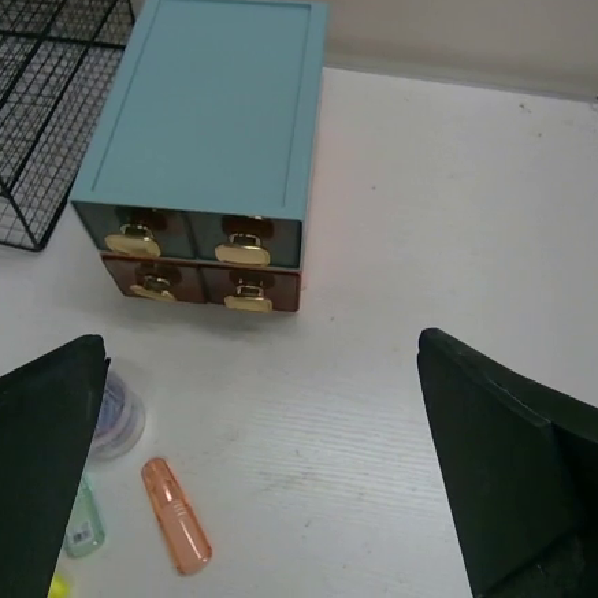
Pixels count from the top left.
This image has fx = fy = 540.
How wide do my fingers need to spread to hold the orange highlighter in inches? 1.0
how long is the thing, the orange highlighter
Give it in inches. 3.4
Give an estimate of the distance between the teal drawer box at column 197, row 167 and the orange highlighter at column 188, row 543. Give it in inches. 10.5
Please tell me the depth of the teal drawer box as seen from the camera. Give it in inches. 15.0
